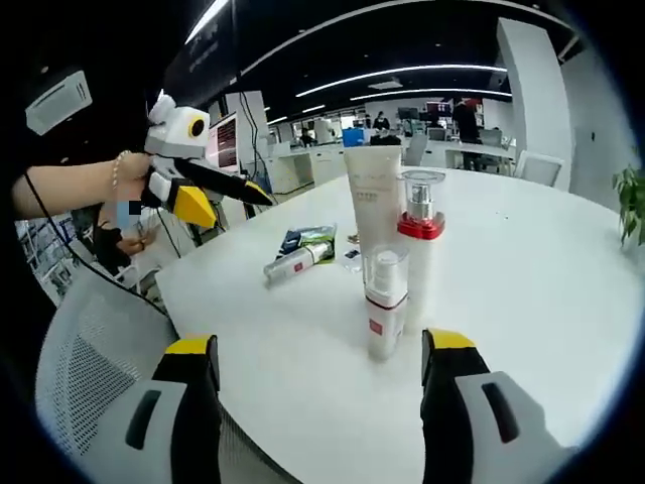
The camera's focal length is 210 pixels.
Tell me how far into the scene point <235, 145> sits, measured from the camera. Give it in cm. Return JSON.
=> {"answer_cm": 64}
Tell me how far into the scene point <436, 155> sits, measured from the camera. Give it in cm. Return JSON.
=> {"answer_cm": 189}
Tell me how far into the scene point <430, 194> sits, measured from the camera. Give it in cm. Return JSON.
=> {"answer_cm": 15}
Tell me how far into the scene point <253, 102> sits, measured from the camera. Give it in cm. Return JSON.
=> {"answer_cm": 400}
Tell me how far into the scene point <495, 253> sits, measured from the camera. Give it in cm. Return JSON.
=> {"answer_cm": 28}
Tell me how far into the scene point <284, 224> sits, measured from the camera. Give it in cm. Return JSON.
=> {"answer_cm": 57}
